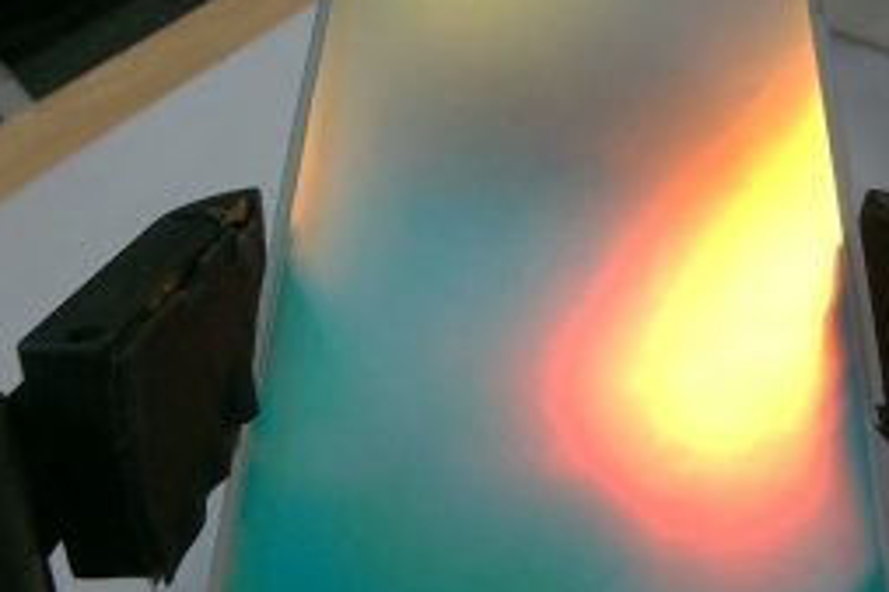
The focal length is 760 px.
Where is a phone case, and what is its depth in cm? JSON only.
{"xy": [561, 443], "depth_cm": 8.8}
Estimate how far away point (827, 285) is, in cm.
9.1
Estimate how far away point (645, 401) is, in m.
0.088
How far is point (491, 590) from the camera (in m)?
0.083
